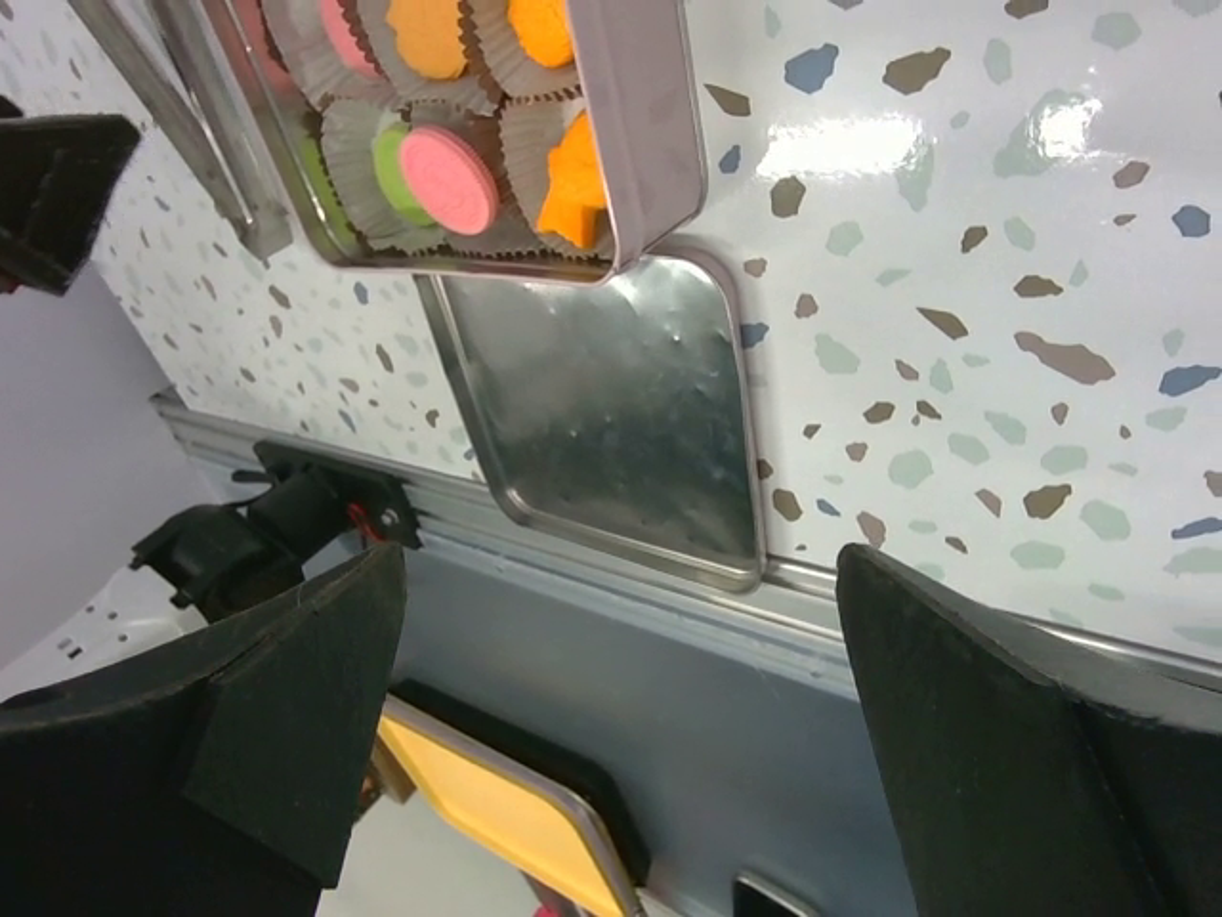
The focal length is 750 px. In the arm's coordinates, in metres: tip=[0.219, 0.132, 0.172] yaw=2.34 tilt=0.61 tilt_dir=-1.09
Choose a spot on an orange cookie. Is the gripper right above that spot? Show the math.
Orange cookie: at (440, 37)
Where the gripper would land: (895, 256)
Error right in the picture ≈ -0.173 m
Error up in the picture ≈ 0.052 m
Picture right, in the arm's axes = (cos(yaw), sin(yaw)) = (cos(2.34), sin(2.34)) = (-0.696, 0.718)
Picture up, in the arm's axes = (-sin(yaw), cos(yaw)) = (-0.718, -0.696)
Move = error right * picture right + error up * picture up = -0.173 * (-0.696, 0.718) + 0.052 * (-0.718, -0.696) = (0.083, -0.160) m
Target = tip + move = (0.219, 0.132) + (0.083, -0.160) = (0.302, -0.028) m
Distance to move = sqrt(0.083^2 + (-0.160)^2) = 0.180 m
Lined up (within 0.02 m)? 0.180 >= 0.02, so no
